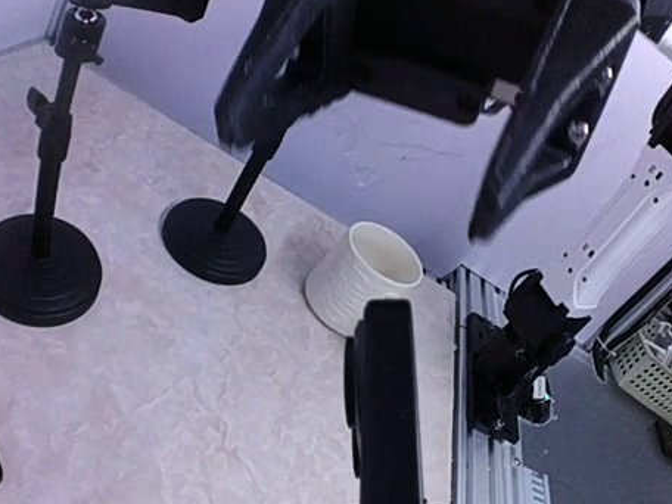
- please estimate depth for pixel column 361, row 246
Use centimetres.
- 55.1 centimetres.
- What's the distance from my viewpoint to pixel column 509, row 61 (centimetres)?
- 14.9 centimetres.
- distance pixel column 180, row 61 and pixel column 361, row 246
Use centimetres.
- 40.5 centimetres.
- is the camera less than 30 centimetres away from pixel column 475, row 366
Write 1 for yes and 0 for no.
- 0
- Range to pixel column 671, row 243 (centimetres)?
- 69.1 centimetres.
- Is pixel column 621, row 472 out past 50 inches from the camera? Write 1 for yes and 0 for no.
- 0
